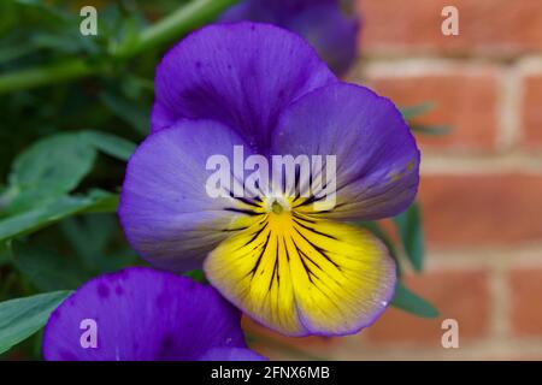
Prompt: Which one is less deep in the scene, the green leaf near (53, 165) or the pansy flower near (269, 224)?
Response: The pansy flower.

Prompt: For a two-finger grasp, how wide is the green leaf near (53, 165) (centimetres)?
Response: 1.3 centimetres.

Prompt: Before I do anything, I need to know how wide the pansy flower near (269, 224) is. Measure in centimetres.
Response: 5.8 centimetres.

